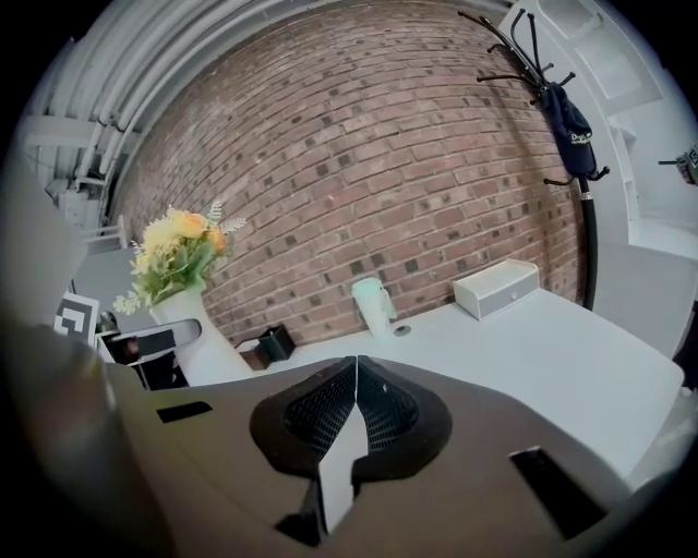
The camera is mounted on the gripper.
Please report the distance between the lens and point (454, 347). [centimeters] Leave out the unit.
Answer: 35.0
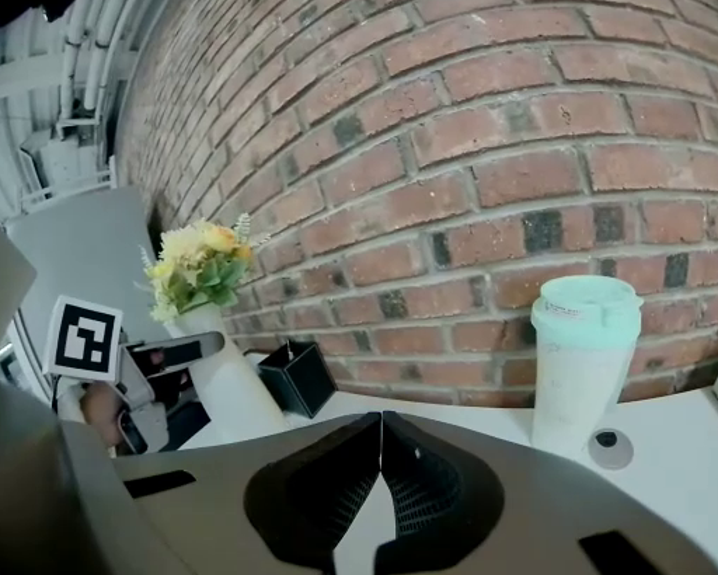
Please report the distance between the lens and point (408, 410). [centimeters] Leave out the unit.
Answer: 29.4
